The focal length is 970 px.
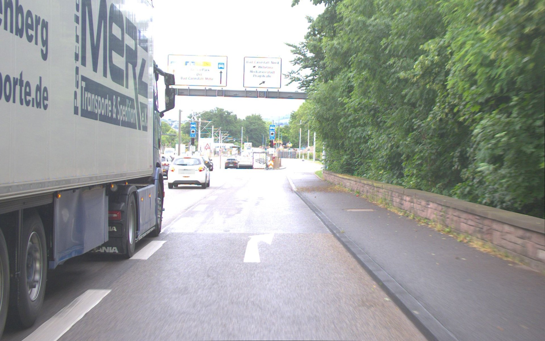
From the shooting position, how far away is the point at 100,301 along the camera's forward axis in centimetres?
994

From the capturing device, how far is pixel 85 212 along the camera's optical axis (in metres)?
10.2

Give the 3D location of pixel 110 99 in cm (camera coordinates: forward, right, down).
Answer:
(1134, -187, -79)

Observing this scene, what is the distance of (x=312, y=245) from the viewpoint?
648 inches

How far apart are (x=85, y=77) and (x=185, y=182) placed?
1295 inches

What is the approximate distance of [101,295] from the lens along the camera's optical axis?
33.9 feet

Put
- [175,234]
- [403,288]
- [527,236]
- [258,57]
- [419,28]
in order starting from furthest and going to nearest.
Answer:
[258,57] → [419,28] → [175,234] → [527,236] → [403,288]

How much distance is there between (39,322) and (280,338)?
7.33ft

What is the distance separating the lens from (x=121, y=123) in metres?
11.9

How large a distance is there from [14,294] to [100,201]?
3.43 metres

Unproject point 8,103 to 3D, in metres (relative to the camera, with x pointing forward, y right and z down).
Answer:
(6.90, -1.86, -0.45)

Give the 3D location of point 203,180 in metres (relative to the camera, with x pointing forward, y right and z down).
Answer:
(41.77, -2.87, 0.57)

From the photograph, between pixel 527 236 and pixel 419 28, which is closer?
pixel 527 236

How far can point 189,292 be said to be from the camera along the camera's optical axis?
35.3 ft

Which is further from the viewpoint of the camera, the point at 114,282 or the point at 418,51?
the point at 418,51

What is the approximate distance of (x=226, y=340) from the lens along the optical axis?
7952mm

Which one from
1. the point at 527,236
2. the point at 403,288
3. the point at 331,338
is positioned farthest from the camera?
the point at 527,236

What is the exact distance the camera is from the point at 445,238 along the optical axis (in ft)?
55.1

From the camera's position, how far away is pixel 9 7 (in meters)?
6.97

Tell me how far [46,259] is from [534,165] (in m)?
10.1

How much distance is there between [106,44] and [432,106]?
15057 millimetres

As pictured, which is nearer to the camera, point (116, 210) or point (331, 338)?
point (331, 338)

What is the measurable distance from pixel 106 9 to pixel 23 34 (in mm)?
3482
